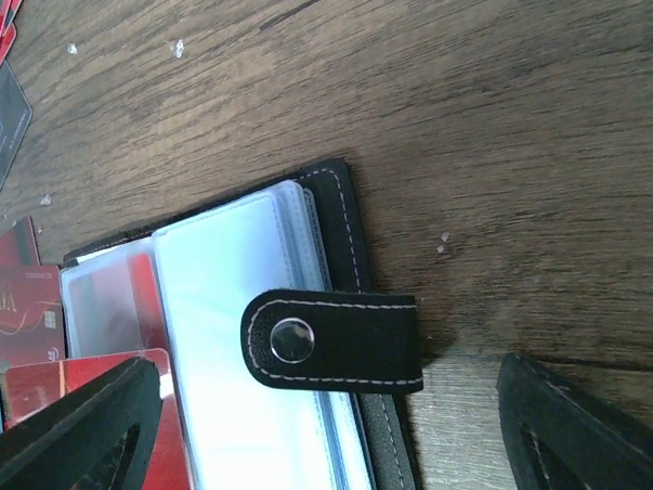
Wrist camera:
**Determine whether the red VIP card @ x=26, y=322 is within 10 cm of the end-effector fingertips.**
no

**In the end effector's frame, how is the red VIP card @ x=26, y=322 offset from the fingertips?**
16.3 cm to the left, 7.0 cm down, 11.0 cm forward

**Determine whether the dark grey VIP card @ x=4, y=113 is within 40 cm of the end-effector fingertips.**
yes

